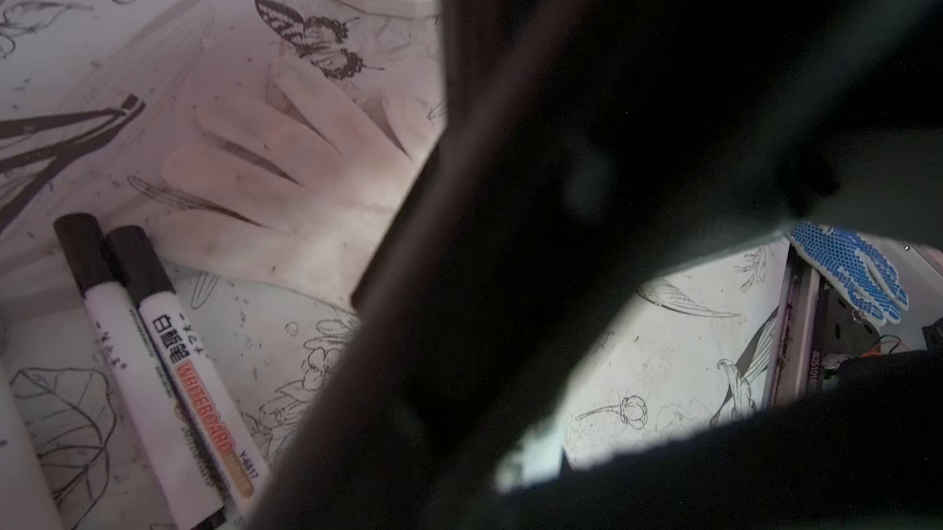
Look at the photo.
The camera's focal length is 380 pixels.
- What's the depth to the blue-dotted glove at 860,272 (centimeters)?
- About 39.6 centimeters.
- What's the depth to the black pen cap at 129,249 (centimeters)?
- About 16.7 centimeters.
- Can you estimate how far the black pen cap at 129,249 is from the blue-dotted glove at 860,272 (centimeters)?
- About 58.8 centimeters.
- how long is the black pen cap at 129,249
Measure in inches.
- About 1.3 inches.
